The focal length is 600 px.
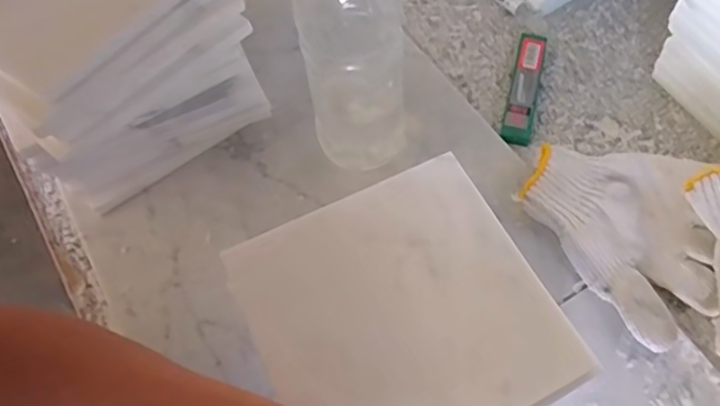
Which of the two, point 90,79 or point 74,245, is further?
point 74,245

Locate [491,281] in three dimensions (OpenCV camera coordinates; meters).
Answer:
(0.073, 0.043, 0.325)

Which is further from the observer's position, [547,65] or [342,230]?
[547,65]

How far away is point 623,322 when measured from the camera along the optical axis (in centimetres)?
36.9

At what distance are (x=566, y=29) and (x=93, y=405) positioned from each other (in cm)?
46.9

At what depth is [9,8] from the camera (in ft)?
1.22

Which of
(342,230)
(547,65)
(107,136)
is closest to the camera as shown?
(342,230)

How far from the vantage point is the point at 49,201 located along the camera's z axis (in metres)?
0.48

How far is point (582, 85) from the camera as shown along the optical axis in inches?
19.43

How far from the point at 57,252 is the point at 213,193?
0.12 meters

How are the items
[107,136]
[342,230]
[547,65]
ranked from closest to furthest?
[342,230]
[107,136]
[547,65]

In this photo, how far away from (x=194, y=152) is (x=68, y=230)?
0.351ft

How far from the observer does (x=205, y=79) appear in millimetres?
426

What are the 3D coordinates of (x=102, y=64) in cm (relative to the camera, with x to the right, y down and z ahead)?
(-14.8, -8.0, 35.8)

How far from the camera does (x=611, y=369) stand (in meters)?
0.36

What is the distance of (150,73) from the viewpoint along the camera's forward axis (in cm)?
38.7

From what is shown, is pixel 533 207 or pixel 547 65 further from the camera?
pixel 547 65

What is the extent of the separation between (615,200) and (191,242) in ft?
0.99

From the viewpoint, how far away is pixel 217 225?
439mm

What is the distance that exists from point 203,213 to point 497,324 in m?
0.24

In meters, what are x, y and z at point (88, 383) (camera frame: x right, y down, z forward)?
(-0.121, 0.081, 0.278)

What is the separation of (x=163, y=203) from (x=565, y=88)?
1.100 feet

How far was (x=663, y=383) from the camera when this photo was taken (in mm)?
354
